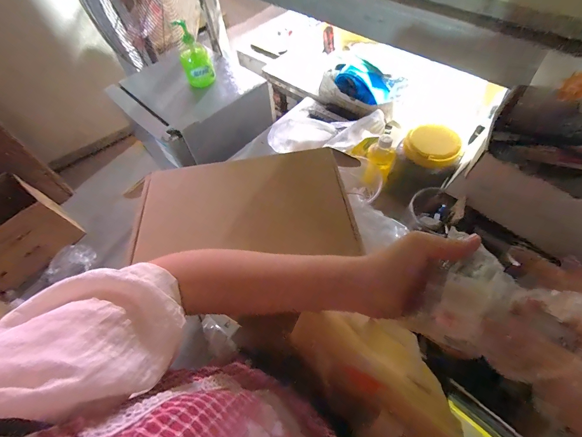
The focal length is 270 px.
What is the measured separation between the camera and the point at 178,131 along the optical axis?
2.308ft

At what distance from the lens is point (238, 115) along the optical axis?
32.21 inches

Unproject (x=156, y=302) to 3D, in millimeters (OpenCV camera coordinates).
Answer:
(-120, 75, 240)

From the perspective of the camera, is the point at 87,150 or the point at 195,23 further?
the point at 87,150

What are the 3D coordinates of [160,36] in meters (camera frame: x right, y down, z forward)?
(-0.523, -0.731, 1.077)

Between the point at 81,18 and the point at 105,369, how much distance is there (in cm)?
176.6

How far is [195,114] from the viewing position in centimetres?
77.0

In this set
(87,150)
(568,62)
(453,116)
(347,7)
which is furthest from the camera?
(87,150)

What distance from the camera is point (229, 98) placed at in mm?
848

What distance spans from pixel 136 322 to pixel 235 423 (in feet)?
0.383

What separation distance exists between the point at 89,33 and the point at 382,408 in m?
1.949

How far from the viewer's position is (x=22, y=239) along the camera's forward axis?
1324mm

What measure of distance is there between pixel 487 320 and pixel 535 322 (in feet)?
0.103

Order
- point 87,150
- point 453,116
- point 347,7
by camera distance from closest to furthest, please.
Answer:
point 347,7, point 453,116, point 87,150

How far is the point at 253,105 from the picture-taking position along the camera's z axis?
0.840 meters

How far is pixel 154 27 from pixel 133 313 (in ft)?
3.993

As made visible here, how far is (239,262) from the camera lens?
11.87 inches

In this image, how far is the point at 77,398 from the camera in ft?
0.543

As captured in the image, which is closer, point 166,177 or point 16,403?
point 16,403

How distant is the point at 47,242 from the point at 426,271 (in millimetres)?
1877

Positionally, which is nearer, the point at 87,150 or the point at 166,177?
the point at 166,177

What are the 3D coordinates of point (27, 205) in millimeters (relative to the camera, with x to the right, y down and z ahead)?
(-1202, -59, 1221)

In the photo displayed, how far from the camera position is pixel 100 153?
181.9 cm
